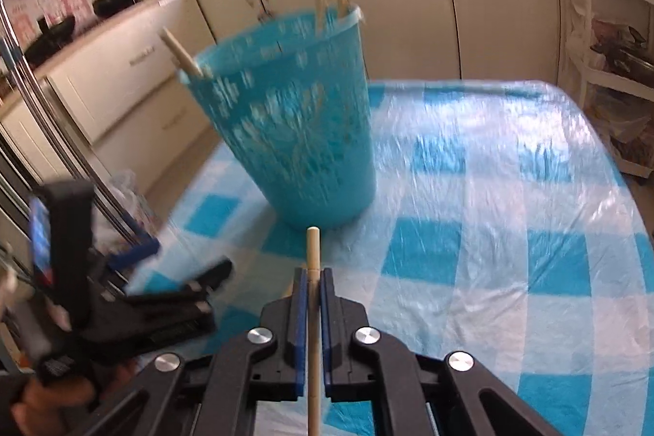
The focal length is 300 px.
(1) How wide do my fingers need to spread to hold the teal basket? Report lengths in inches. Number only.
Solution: 4.1
